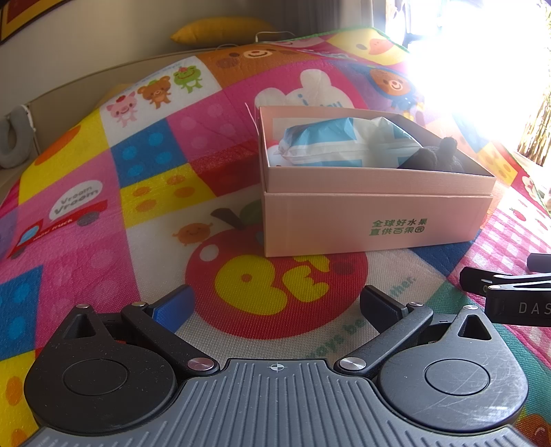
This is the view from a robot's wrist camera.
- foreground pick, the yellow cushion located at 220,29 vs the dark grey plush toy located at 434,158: The dark grey plush toy.
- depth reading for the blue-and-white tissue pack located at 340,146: 18 centimetres.
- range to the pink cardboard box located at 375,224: 17 centimetres.
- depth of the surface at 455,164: 18 centimetres.
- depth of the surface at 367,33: 52 centimetres.
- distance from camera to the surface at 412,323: 8 centimetres.
